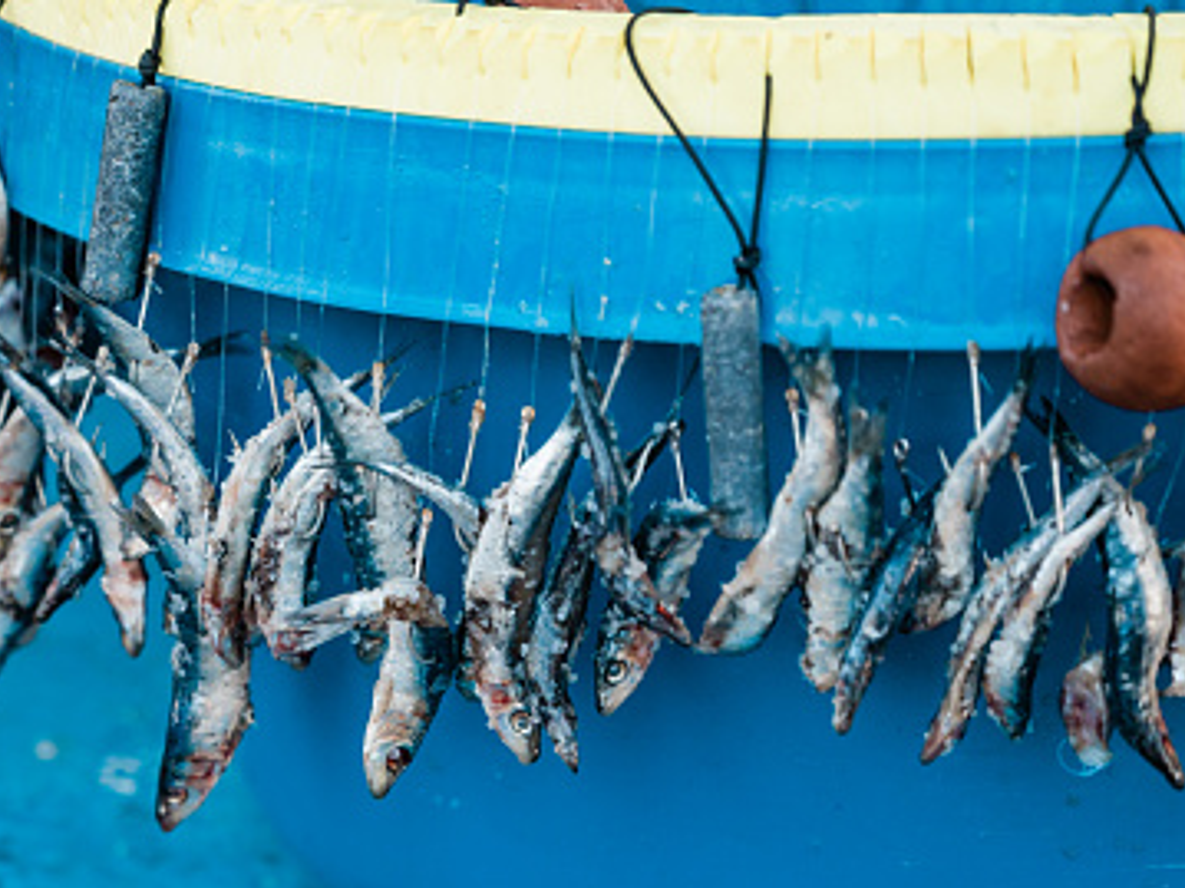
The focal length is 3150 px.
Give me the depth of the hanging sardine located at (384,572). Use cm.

Maybe 96.7 cm.

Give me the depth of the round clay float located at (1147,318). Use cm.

Maybe 84.4 cm.

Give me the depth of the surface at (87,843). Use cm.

Maybe 127.7 cm.

